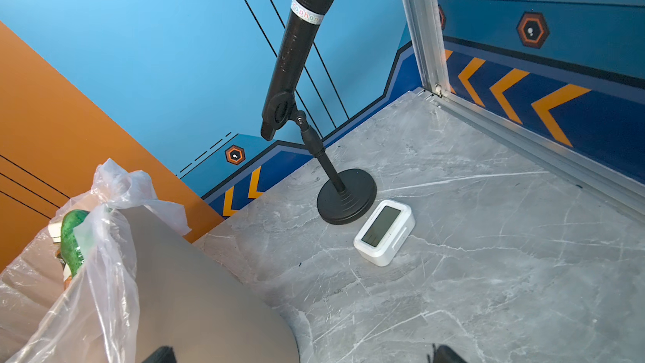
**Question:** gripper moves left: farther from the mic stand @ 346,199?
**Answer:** Yes.

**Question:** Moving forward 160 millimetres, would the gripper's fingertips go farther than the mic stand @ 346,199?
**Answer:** No.

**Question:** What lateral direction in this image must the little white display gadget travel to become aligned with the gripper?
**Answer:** left

